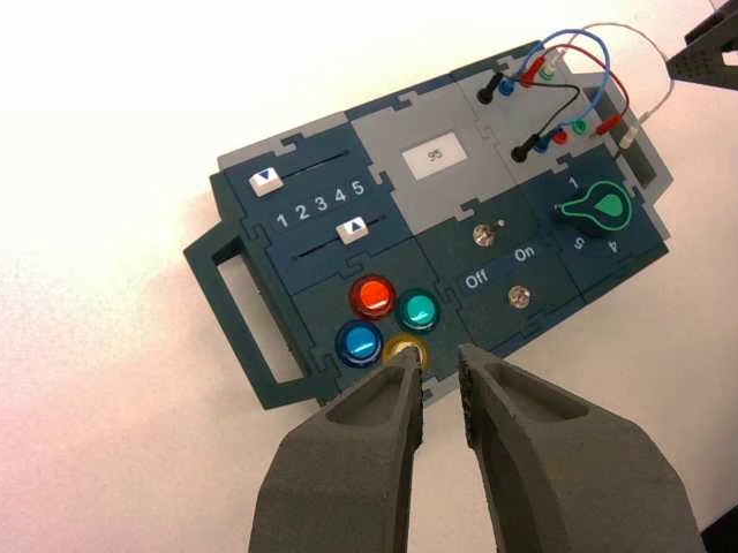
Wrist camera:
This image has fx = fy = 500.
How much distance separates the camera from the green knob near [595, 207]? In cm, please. about 38 cm
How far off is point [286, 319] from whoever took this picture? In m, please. about 0.34 m
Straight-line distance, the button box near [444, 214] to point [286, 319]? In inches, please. about 6 in
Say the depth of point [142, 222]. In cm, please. about 41 cm
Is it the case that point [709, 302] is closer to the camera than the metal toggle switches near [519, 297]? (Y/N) N
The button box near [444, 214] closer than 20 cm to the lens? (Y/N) N
